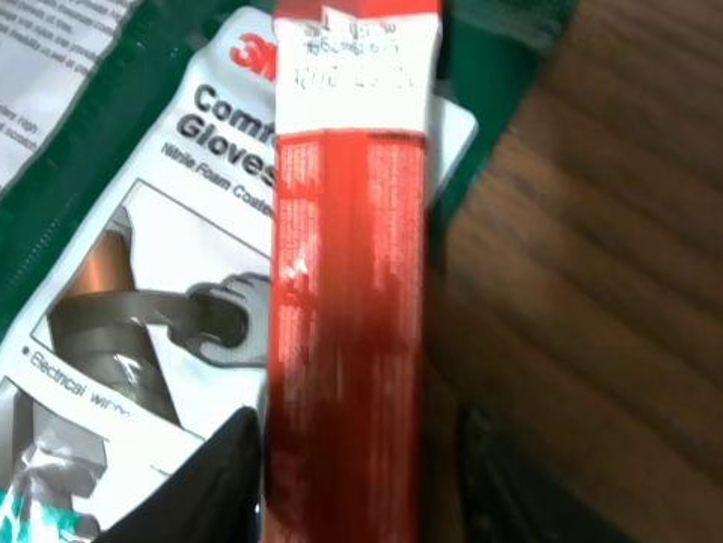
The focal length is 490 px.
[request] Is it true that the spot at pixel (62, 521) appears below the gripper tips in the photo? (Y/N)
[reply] Y
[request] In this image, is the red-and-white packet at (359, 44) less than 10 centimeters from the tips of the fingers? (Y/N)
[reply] Y
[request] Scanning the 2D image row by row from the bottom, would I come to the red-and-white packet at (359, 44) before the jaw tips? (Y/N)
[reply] N
